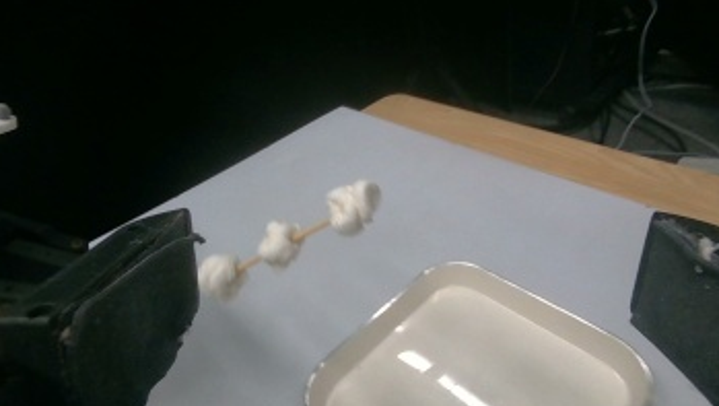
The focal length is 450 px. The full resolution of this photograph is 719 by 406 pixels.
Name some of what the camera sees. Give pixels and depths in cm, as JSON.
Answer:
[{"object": "tray", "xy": [590, 351], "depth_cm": 25.7}]

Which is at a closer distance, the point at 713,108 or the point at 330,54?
the point at 330,54

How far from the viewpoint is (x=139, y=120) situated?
810 millimetres

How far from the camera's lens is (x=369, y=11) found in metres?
1.199

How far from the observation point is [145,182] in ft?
2.743

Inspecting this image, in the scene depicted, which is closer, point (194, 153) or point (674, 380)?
point (674, 380)

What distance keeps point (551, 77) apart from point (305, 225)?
1240 millimetres

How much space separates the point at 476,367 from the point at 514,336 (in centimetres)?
3.2

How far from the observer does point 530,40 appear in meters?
1.329

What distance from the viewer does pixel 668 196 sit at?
374mm

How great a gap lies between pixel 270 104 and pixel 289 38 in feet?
0.514

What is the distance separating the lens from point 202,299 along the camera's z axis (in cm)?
36.6

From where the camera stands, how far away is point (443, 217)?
1.274 feet

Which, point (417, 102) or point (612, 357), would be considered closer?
point (612, 357)

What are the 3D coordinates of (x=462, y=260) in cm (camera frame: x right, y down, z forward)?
(7.9, 4.4, 34.2)

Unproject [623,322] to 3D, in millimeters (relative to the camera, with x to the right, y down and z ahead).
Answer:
(163, 74, 272)

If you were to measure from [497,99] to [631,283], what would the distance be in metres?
1.246

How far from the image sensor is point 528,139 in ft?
1.613
